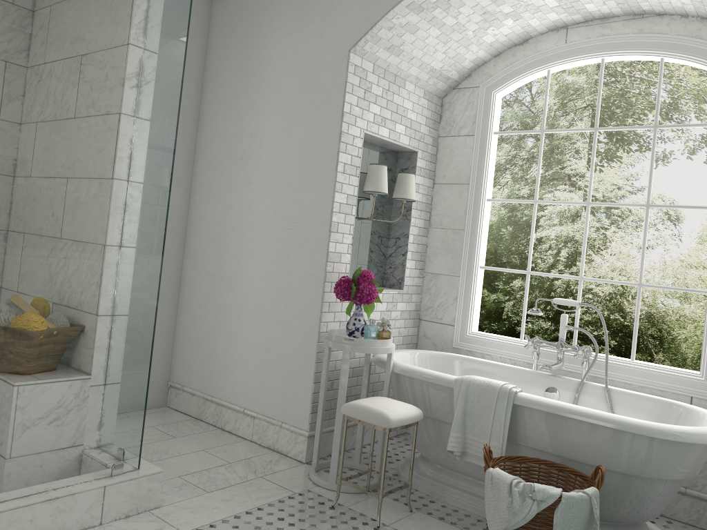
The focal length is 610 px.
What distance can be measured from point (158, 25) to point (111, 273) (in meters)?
1.25

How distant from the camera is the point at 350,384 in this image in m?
4.32

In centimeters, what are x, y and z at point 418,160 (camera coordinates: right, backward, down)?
(51, -480, -62)

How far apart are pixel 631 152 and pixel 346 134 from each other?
636 cm

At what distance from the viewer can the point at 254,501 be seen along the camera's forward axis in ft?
11.0

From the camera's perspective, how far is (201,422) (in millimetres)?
4659

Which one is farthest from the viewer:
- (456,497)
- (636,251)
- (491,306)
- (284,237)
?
(491,306)

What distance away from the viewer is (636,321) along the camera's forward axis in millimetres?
3979

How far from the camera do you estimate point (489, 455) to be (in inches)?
113

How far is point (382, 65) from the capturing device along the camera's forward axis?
4.34 meters

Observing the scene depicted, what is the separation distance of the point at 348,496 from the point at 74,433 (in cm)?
157

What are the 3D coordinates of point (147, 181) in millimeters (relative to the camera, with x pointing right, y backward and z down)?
(-1028, -3051, -290)

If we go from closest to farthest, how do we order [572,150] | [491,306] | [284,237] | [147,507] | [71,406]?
1. [71,406]
2. [147,507]
3. [284,237]
4. [572,150]
5. [491,306]

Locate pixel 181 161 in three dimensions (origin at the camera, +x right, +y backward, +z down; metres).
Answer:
(-1.39, -4.93, -0.62)

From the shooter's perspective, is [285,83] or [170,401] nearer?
[285,83]

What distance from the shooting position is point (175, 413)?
483 centimetres

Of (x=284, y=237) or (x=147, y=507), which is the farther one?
(x=284, y=237)

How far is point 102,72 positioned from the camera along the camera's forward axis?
9.29 feet

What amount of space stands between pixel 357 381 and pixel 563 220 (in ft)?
20.1

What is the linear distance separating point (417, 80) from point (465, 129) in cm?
56

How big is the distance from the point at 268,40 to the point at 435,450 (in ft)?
10.3

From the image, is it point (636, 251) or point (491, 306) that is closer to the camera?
point (636, 251)

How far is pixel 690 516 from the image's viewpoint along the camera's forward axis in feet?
12.1
